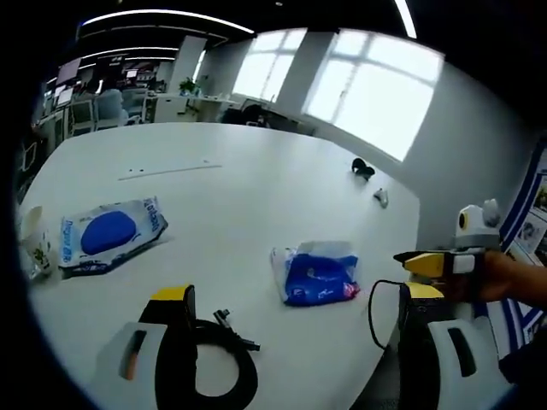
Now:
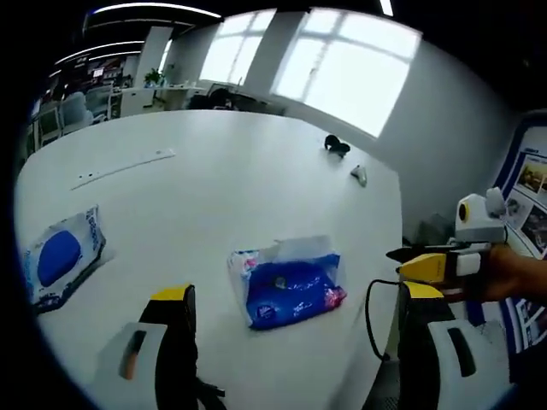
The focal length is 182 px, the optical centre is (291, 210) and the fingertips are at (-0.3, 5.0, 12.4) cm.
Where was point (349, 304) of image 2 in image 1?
[363, 297]
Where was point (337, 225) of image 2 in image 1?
[357, 236]
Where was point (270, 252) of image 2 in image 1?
[307, 246]
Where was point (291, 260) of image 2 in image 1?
[320, 256]
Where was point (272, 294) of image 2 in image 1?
[304, 280]
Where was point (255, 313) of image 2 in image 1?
[290, 292]
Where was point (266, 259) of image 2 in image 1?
[304, 251]
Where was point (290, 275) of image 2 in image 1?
[318, 268]
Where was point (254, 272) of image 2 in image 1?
[294, 259]
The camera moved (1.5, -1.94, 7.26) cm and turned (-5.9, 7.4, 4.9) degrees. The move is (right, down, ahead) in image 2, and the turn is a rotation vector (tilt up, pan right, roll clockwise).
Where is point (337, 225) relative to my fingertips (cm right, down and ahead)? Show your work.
Same point in image 1: (357, 236)
Lens distortion: too large to triangulate
Depth by eye ≈ 37.4 cm
Right of the camera ≈ 9.7 cm
Down from the camera ≈ 3.0 cm
Offset = (right, down, depth) - fingertips = (9.7, 3.0, 37.4) - (-0.3, 5.0, 12.4) = (10.0, -2.0, 25.0) cm
Is that point where the fingertips would close? no
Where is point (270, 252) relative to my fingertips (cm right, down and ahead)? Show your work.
Same point in image 1: (307, 246)
Lens distortion: small
With the camera's turn undone = (307, 246) rotated by (5.9, -7.4, -4.9) degrees = (286, 226)
Disparity in y = 226 - 252 = -26 px
Pixels from centre = 226 - 210 = 16 px
Depth = (focal length · move down - pixels from centre · move ahead) / disparity = (182 · (-1.94) - 16 · 7.26) / (-26) = (-353.08 - 116.16) / (-26) = -469.24 / (-26) = 18.0 cm
Right of the camera = (x - centre x) · depth / focal length = (270 - 291) · 18.0 / 182 = -2.1 cm
Down from the camera = (y - centre y) · depth / focal length = (252 - 210) · 18.0 / 182 = 4.2 cm
Offset = (right, down, depth) - fingertips = (-2.1, 4.2, 18.0) - (-0.3, 5.0, 12.4) = (-1.8, -0.8, 5.6) cm
Is that point where the fingertips would close? no
